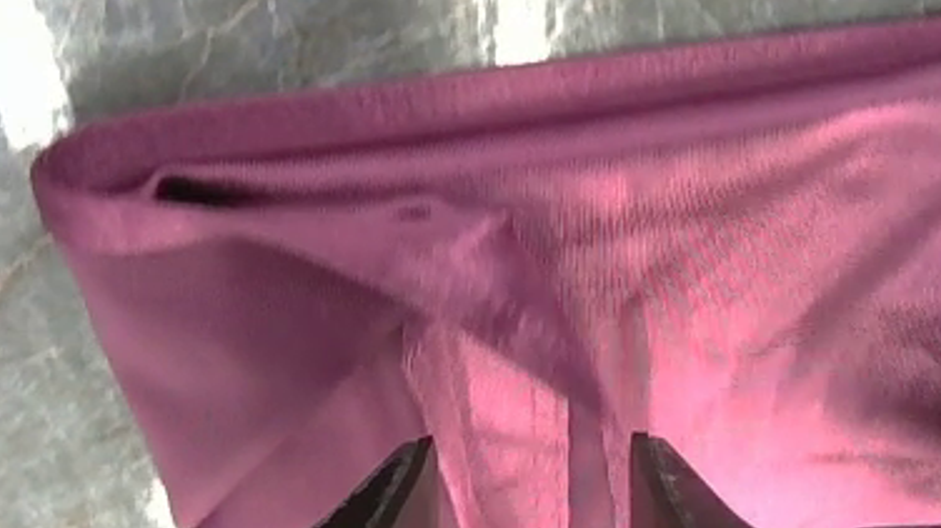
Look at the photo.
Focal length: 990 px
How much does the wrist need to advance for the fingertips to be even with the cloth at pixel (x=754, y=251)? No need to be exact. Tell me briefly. It's 45 mm.
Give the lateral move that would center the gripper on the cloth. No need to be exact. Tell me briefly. My estimate is 40 mm right.
